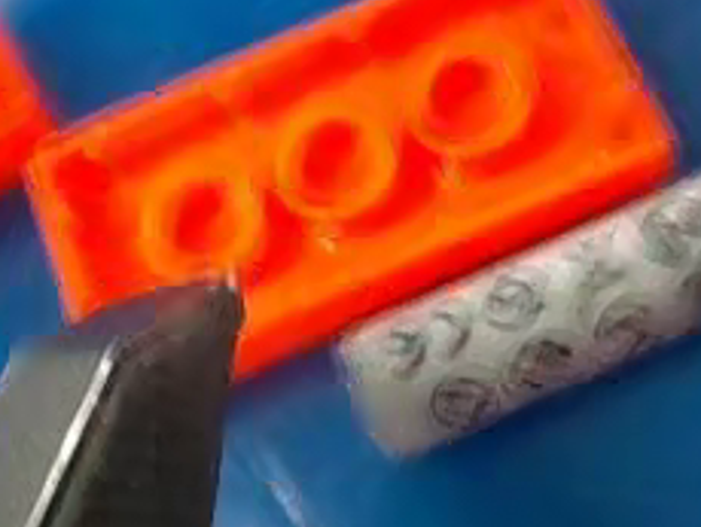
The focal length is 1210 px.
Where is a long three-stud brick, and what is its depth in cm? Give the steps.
Position in the image: (358, 156)
Opposite edges: (67, 294), (619, 43)
Size in pixels = √((619 − 67)² + (294 − 43)²) = 606 px
Actual size ≈ 6.5 cm
Distance from the camera = focal length × actual size / size in pixels = 1210 × 6.5 / 606 = 13.0 cm
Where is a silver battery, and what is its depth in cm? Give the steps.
Position in the image: (574, 300)
Opposite edges: (554, 240), (613, 370)
Size in pixels = √((613 − 554)² + (370 − 240)²) = 143 px
Actual size ≈ 1.5 cm
Distance from the camera = focal length × actual size / size in pixels = 1210 × 1.5 / 143 = 12.7 cm
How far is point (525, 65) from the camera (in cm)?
13.0
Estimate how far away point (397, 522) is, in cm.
12.7
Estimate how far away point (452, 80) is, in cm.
13.3
